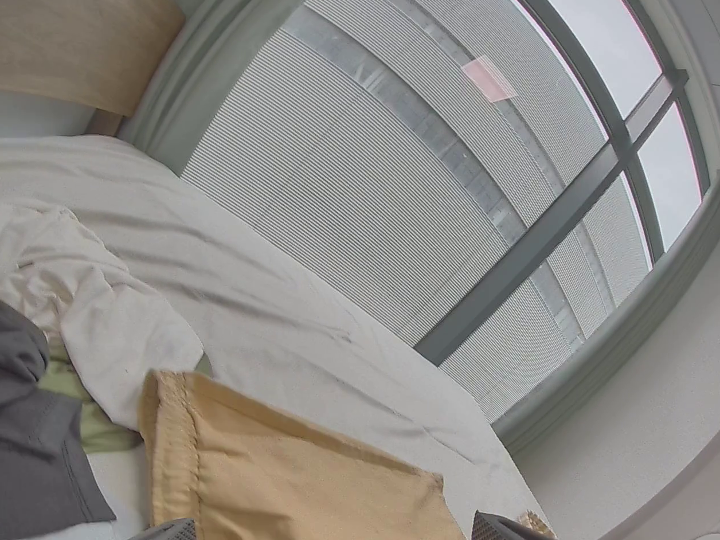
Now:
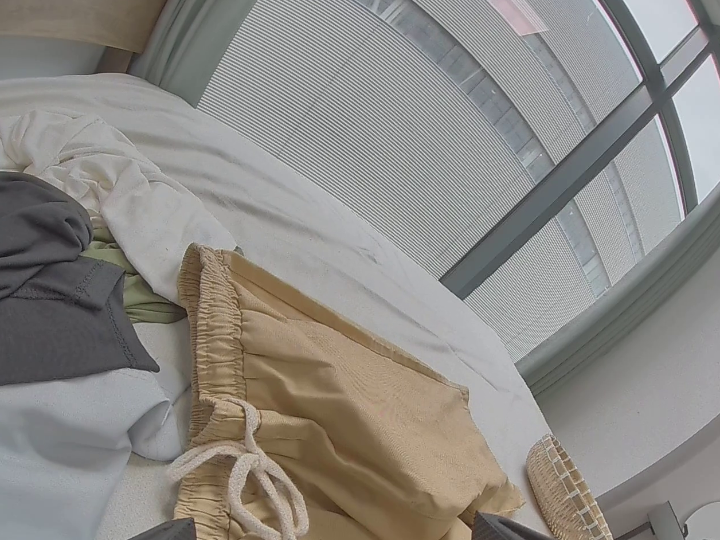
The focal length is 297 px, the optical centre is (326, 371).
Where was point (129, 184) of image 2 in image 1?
[90, 294]
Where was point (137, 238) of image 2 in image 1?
[95, 361]
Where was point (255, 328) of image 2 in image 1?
[212, 479]
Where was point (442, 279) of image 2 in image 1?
[419, 345]
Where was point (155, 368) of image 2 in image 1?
[112, 518]
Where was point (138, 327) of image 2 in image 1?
[96, 462]
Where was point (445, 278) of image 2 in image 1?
[422, 343]
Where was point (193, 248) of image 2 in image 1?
[152, 374]
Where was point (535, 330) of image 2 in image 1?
[511, 389]
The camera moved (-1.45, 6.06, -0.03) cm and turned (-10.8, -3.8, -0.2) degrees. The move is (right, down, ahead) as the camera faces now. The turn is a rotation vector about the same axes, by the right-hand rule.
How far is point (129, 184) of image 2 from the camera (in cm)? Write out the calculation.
In image 1: (90, 294)
Lens distortion: too large to triangulate
Estimated depth ≈ 20.8 cm
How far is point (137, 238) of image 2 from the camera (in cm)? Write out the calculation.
In image 1: (95, 361)
Lens distortion: too large to triangulate
Estimated depth ≈ 20.0 cm
